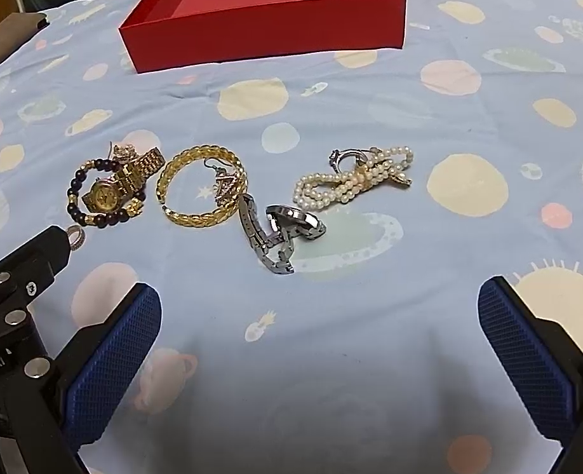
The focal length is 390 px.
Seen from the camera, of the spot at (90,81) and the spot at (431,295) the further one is the spot at (90,81).
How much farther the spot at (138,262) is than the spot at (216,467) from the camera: 6.2 centimetres.
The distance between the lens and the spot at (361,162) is 22.4 centimetres.
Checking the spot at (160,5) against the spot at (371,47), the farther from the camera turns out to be the spot at (160,5).
